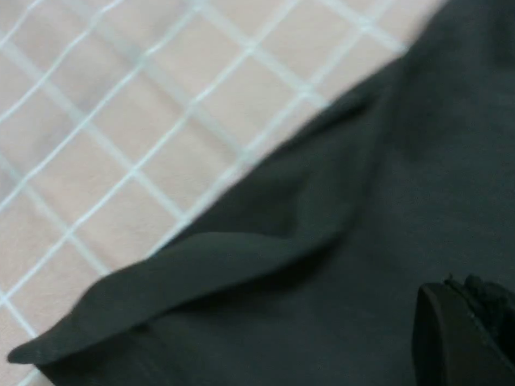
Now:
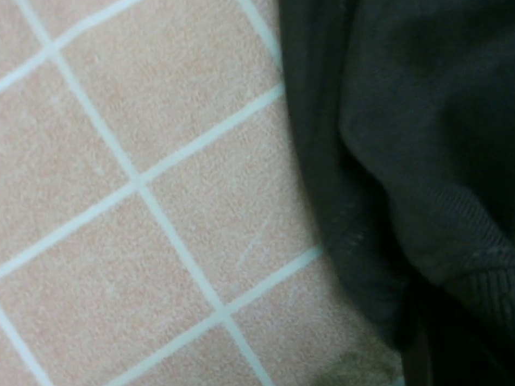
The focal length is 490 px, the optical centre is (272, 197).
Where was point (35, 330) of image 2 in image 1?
out of view
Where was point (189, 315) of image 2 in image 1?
out of view
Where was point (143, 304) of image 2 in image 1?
out of view
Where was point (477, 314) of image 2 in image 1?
on the gripper
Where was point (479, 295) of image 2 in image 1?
on the gripper
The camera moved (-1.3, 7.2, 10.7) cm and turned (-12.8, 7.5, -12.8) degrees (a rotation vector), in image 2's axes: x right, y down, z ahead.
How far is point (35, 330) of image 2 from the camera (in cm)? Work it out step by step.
In image 1: out of view, so can't triangulate
Depth by eye ≈ 11.7 cm
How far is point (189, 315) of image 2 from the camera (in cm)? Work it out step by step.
In image 1: out of view, so can't triangulate
Depth by eye ≈ 11.6 cm
